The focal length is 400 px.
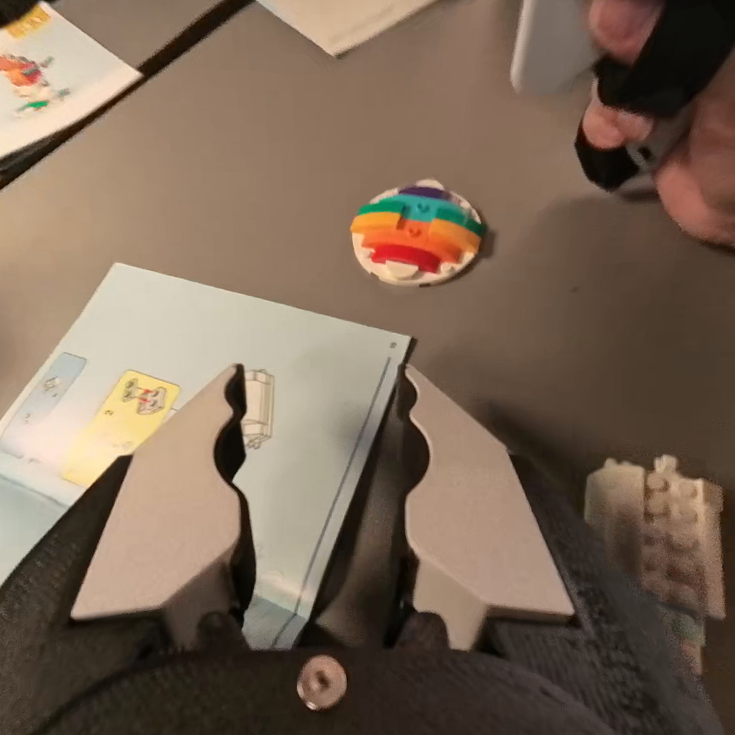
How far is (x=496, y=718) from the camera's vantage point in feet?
0.15

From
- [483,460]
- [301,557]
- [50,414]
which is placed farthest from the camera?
[50,414]

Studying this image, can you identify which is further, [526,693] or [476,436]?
[476,436]

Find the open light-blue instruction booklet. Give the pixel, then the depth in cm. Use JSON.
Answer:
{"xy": [210, 344], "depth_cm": 19.3}

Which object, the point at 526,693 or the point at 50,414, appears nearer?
the point at 526,693

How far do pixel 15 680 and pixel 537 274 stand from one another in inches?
8.64

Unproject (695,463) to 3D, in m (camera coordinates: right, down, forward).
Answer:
(0.121, 0.037, 0.161)

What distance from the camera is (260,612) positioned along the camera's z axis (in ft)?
0.45

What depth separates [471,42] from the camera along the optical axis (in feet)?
0.95

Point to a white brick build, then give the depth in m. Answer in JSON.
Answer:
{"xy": [656, 536], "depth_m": 0.131}

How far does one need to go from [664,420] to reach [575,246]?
0.09m

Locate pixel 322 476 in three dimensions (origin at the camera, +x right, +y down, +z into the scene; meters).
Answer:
(-0.019, 0.046, 0.161)

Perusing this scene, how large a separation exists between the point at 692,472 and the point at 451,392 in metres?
0.09

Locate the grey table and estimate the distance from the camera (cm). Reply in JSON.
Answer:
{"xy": [262, 136], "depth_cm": 26.3}

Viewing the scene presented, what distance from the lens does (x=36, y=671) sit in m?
0.05

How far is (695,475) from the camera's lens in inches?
6.26

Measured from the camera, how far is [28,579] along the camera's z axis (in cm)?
5.7

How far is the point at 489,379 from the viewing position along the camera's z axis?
0.592 ft

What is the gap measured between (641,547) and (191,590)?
0.439 ft

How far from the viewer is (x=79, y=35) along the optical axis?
33.3 cm
